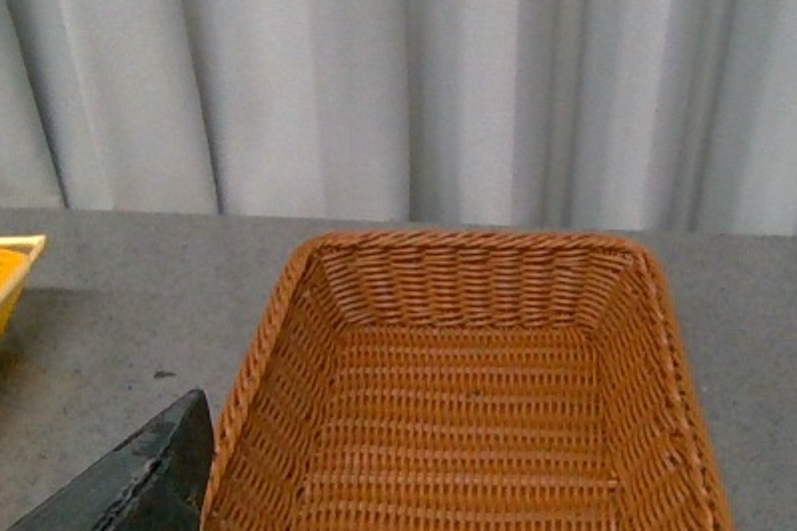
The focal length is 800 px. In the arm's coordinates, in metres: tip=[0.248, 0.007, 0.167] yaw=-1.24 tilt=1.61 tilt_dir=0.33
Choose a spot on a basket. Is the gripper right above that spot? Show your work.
Basket: at (458, 502)
Where the gripper would land: below the picture
Offset right in the picture ≈ -0.013 m
Offset up in the picture ≈ 0.230 m
Picture right, in the arm's axes = (cos(yaw), sin(yaw)) = (cos(-1.24), sin(-1.24)) = (0.325, -0.946)
Picture up, in the arm's axes = (-sin(yaw), cos(yaw)) = (0.946, 0.325)
Move = offset right · picture right + offset up · picture up = -0.013 · (0.325, -0.946) + 0.230 · (0.946, 0.325) = (0.213, 0.087) m
Goal = tip + move = (0.248, 0.007) + (0.213, 0.087) = (0.461, 0.094) m
Distance to move = √(0.213² + 0.087²) = 0.230 m
Lined up (within 0.02 m)? 0.230 ≥ 0.02, so no
